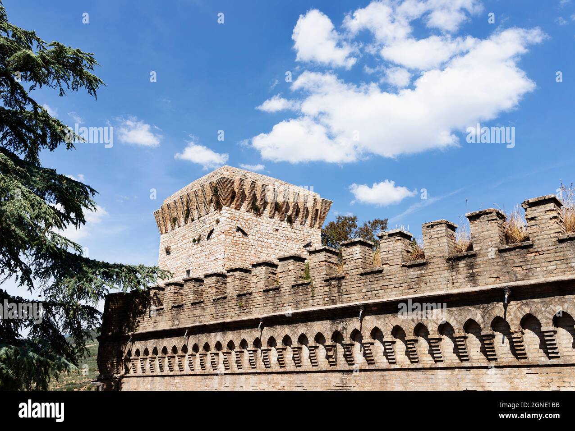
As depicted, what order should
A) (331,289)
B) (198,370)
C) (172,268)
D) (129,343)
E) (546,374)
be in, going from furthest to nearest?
(172,268)
(129,343)
(198,370)
(331,289)
(546,374)

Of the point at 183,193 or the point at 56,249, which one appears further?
the point at 183,193

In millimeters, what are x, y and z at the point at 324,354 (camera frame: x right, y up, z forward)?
(840, -3124, 10396)

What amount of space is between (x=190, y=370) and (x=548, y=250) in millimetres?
9929

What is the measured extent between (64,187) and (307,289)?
321 inches

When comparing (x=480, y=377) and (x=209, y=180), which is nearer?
(x=480, y=377)

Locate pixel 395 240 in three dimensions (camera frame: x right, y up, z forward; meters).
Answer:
(2.29, -0.53, 9.80)

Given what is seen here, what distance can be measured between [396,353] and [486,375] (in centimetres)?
177

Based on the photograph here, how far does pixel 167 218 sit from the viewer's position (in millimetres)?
20752

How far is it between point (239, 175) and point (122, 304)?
6.44 metres

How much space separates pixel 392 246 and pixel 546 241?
296 cm

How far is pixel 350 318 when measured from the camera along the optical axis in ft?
33.0

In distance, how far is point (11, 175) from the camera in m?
12.0

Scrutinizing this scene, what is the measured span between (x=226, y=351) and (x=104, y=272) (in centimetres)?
522

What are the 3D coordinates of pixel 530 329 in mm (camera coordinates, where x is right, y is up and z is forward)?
(4087, -1915, 7775)

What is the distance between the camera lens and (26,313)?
521 inches

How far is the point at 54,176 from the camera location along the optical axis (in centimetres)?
1384

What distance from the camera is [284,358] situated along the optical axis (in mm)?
11086

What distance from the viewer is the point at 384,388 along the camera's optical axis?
362 inches

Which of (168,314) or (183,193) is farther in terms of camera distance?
(183,193)

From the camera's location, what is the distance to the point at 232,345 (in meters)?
12.4

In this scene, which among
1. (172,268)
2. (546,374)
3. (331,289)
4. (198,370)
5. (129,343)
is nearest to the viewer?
(546,374)

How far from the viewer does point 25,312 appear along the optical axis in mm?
13244
